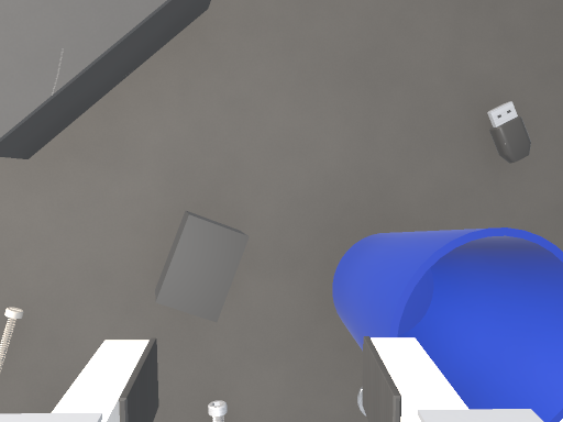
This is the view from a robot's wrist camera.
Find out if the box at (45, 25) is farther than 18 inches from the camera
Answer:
no
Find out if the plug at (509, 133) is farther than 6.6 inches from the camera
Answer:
yes
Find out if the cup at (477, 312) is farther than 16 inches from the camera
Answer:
no
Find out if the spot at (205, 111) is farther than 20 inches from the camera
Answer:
no
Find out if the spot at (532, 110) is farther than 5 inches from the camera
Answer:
yes
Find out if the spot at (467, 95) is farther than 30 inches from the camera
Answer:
no
